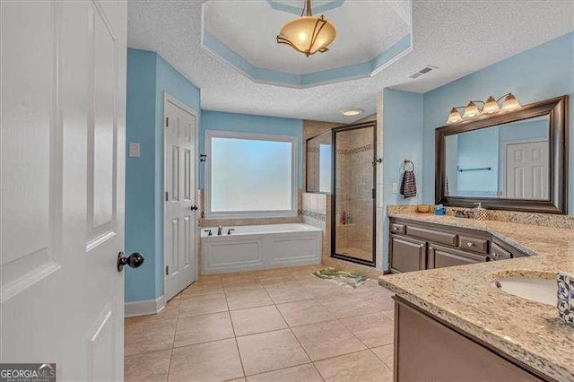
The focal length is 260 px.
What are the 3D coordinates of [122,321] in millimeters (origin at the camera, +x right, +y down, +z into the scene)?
(-587, 465, 935)

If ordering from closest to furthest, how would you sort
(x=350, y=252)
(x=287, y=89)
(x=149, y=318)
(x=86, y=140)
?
(x=86, y=140)
(x=149, y=318)
(x=287, y=89)
(x=350, y=252)

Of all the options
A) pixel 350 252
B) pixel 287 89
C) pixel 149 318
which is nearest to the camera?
pixel 149 318

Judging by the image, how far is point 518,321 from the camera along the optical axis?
615 mm

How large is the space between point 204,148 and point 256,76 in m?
1.60

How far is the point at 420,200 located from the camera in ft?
11.1

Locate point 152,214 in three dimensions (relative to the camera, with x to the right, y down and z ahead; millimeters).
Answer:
(-1237, 219, 2418)

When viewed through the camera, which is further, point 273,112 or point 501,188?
point 273,112

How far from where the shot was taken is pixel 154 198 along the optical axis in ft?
7.97

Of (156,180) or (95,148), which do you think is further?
(156,180)

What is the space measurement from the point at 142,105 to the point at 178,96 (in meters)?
0.52

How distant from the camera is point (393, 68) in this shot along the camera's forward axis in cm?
266

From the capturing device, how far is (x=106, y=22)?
2.44 feet

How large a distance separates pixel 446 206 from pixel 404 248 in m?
0.72

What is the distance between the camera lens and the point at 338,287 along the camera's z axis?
10.0 feet

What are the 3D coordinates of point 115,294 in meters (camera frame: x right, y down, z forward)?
(-0.55, 0.33, 0.84)

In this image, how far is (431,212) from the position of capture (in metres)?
3.21

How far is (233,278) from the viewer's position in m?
3.33

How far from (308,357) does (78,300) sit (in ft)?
5.38

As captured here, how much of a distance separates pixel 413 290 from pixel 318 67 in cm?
285

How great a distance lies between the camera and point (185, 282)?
2.97 m

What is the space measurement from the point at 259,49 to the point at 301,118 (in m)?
1.96

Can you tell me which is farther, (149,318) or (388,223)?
(388,223)
